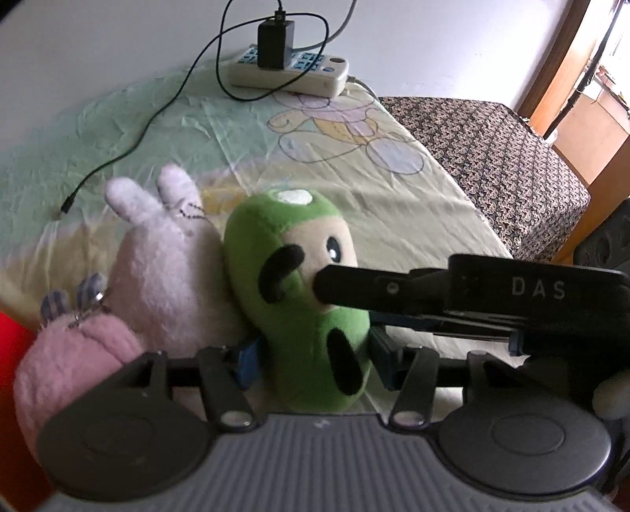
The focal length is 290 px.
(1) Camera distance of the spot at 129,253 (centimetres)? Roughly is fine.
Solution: 12 centimetres.
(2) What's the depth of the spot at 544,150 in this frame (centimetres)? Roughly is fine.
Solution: 68 centimetres.
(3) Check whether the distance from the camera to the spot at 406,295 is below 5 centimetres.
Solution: No.
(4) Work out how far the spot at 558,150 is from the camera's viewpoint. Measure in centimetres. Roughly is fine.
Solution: 163 centimetres.
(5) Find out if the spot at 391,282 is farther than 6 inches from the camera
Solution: No.
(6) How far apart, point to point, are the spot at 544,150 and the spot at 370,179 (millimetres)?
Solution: 809 millimetres.
